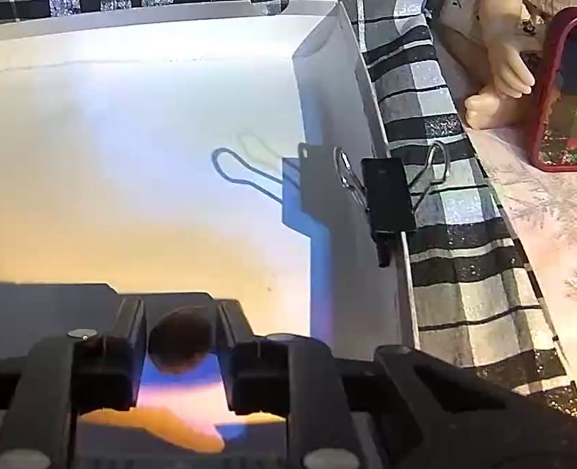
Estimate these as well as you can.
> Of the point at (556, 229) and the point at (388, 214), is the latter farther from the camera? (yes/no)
No
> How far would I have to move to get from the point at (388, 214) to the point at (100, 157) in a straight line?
136 mm
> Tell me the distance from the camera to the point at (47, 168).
226 mm
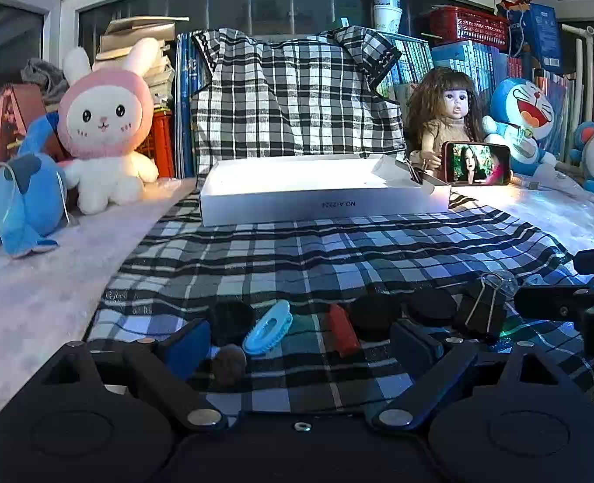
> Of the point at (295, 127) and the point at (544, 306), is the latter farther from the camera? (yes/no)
No
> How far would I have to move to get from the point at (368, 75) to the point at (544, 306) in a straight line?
538 mm
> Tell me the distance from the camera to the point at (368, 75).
549 mm
